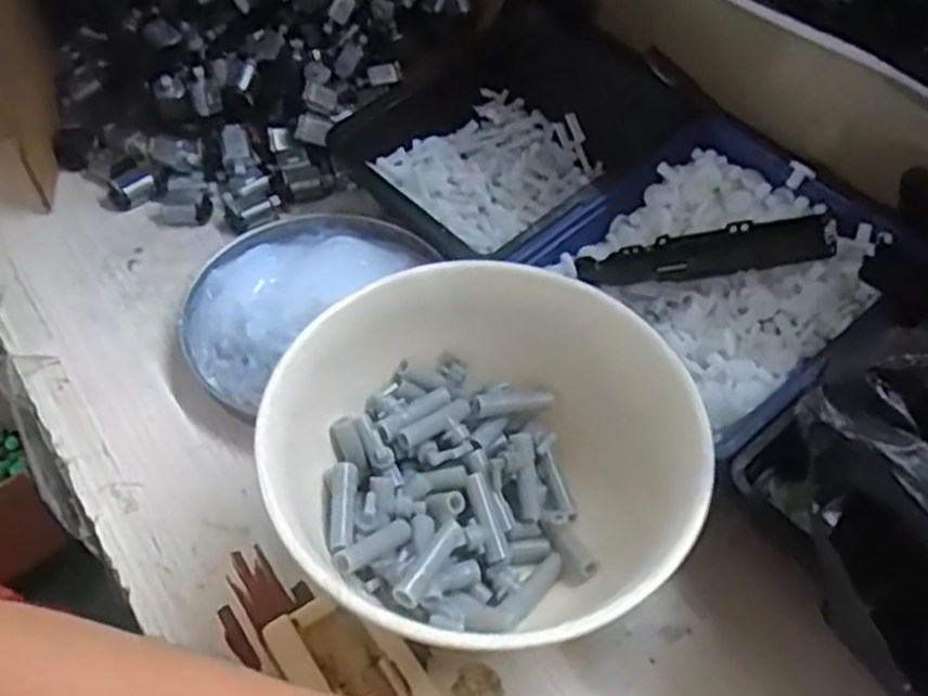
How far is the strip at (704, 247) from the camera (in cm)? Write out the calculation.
Edges: (576, 271), (827, 234)
Real size ≈ 12.6 cm
Size in the image = sqrt((827 - 576)^2 + (271 - 234)^2) = 254 px
Focal length ≈ 820 px
Depth = focal length * real size / size in the image = 820 * 12.6 / 254 = 40.7 cm
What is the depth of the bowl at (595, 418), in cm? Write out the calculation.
Edges: (255, 455), (715, 455)
Real size ≈ 18.7 cm
Size in the image = 715 - 255 = 460 px
Depth = focal length * real size / size in the image = 820 * 18.7 / 460 = 33.3 cm
